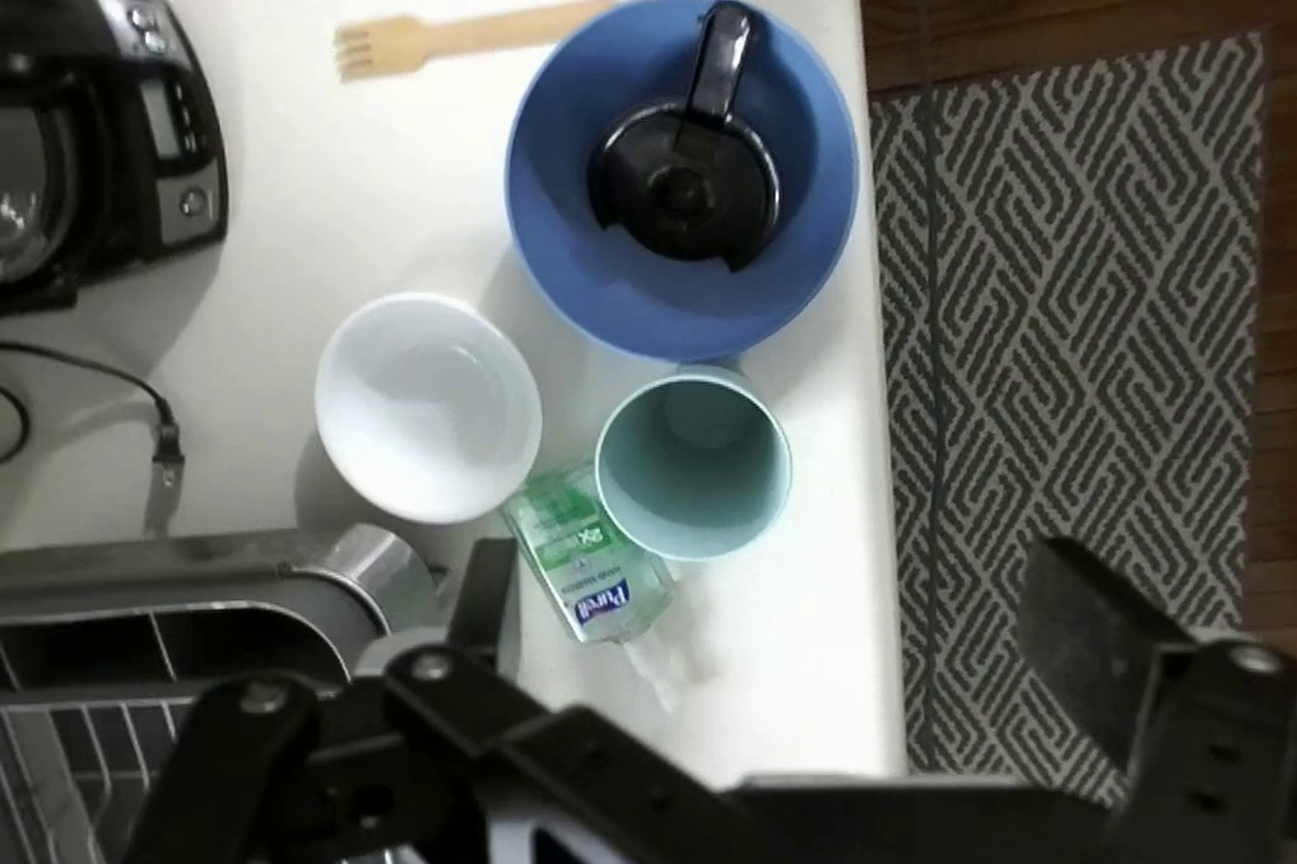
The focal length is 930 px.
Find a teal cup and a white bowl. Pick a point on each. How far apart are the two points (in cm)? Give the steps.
Teal cup: at (695, 460), depth: about 53.3 cm
White bowl: at (428, 390), depth: about 56.7 cm
Gap in the image plane: about 16.4 cm
Depth gap = 56.7 - 53.3 = 3.4 cm
Straight-line distance = sqrt(gap in the image plane^2 + depth gap^2) = sqrt(16.4^2 + 3.4^2) = 16.7 cm
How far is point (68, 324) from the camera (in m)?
0.600
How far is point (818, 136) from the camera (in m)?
0.461
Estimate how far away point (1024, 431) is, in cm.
143.3
